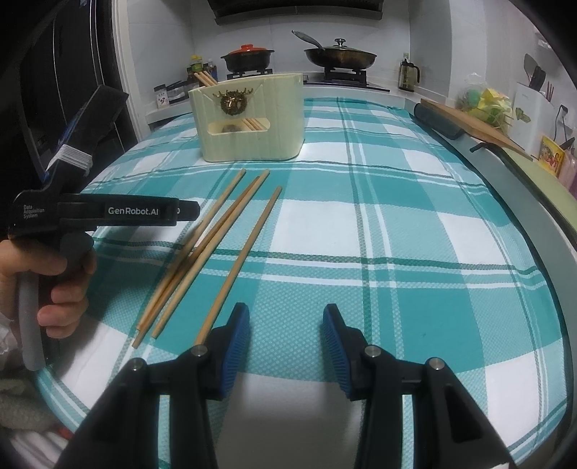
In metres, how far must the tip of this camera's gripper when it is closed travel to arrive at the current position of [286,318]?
0.016

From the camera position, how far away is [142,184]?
303 millimetres

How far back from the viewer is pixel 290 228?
203 millimetres

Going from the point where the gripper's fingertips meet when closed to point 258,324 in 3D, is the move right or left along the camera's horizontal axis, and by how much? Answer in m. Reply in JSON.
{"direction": "left", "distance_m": 0.019}

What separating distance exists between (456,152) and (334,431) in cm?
52.0

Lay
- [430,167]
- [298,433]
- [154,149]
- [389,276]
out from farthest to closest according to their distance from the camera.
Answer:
1. [154,149]
2. [430,167]
3. [389,276]
4. [298,433]

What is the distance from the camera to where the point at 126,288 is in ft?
0.536

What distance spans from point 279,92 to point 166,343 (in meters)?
0.293

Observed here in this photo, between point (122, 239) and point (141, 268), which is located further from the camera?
point (122, 239)

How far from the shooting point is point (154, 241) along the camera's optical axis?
0.202m

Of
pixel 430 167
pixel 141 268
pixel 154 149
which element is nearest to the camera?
pixel 141 268

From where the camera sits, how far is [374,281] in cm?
15.7

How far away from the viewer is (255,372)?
118 millimetres

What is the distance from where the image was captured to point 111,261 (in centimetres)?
18.9

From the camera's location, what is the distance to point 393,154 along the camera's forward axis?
0.307 m

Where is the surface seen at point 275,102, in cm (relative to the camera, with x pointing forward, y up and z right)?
(23.9, 18.8, -1.2)

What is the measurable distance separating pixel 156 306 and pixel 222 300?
0.185ft

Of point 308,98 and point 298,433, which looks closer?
point 298,433

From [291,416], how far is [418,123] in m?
0.706

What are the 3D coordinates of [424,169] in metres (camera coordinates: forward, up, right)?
(0.276, 0.124, 0.216)

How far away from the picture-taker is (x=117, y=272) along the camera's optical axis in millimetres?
177

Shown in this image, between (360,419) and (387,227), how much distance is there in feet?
0.541

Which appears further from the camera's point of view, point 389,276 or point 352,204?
point 352,204

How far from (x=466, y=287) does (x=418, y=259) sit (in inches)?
2.08

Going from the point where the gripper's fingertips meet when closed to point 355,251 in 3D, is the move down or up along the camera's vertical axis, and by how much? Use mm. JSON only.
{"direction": "up", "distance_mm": 35}

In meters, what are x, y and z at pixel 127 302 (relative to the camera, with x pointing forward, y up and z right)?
(0.153, -0.046, -0.136)

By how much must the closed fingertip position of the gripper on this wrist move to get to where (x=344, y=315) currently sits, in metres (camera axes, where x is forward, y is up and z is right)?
(0.011, -0.008, 0.039)
